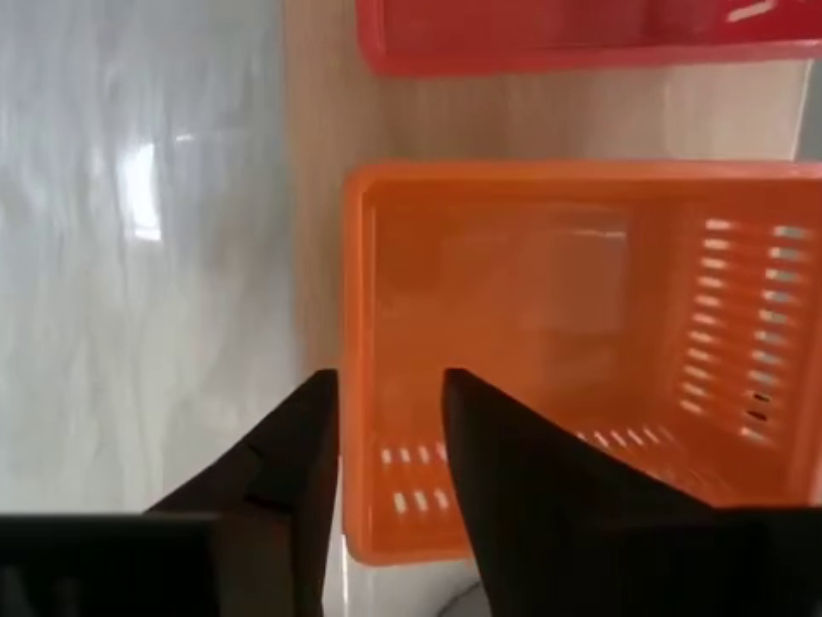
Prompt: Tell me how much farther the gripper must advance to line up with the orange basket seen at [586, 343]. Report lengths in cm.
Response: 12 cm

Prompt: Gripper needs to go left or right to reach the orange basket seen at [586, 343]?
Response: right

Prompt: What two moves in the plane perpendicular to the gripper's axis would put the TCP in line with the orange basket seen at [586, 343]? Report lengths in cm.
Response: 9 cm right, 4 cm down

